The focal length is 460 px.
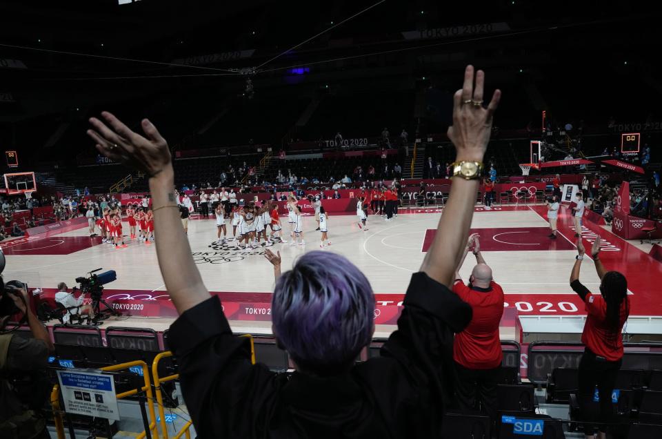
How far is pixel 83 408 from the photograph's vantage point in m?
4.12

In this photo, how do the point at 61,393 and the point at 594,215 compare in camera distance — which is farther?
the point at 594,215

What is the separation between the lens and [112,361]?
6.67m

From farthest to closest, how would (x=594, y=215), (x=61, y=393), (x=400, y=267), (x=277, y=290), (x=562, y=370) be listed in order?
(x=594, y=215) > (x=400, y=267) > (x=562, y=370) > (x=61, y=393) > (x=277, y=290)

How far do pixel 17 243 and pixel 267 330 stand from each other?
20.6 meters

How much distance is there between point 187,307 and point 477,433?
3230 millimetres

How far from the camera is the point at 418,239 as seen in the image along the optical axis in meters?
18.7

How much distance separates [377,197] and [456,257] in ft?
83.1

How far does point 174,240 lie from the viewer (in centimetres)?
152

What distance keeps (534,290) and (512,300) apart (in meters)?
1.02

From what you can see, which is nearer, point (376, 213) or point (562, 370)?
point (562, 370)

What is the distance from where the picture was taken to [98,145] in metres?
1.62

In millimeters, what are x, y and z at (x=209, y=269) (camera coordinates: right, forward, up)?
(-4035, 15375, -1667)

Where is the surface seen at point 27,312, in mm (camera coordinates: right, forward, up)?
(-1922, 2918, -587)

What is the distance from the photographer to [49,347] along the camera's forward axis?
114 inches

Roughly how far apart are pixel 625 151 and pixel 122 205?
32.6 m

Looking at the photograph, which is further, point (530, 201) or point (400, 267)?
point (530, 201)

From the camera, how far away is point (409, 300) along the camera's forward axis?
54.5 inches

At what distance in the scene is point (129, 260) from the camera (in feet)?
58.4

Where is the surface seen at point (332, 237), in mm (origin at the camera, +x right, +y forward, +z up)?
(45, 20125, -767)

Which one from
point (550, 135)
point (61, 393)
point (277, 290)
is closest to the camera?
point (277, 290)

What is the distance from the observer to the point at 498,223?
21.4 m

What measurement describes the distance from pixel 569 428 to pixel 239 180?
34889mm
